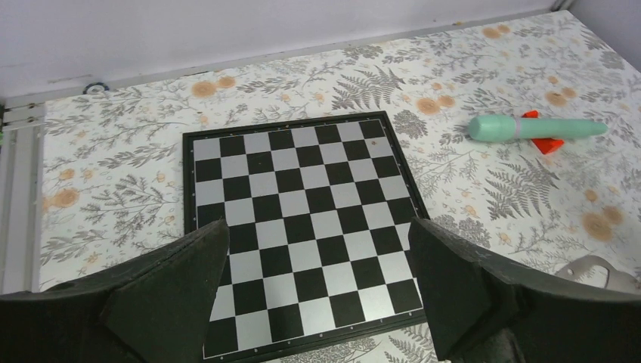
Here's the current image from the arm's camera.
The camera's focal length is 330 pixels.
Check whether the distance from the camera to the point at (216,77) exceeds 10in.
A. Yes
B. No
A. Yes
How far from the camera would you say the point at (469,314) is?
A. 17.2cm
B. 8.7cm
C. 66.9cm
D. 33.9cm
B. 8.7cm
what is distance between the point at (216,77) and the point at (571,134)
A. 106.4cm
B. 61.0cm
B. 61.0cm
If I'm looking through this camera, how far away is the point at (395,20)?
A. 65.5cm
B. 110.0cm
A. 65.5cm
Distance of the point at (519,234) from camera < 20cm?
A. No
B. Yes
A. No
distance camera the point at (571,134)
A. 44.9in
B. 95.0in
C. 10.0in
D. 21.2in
D. 21.2in
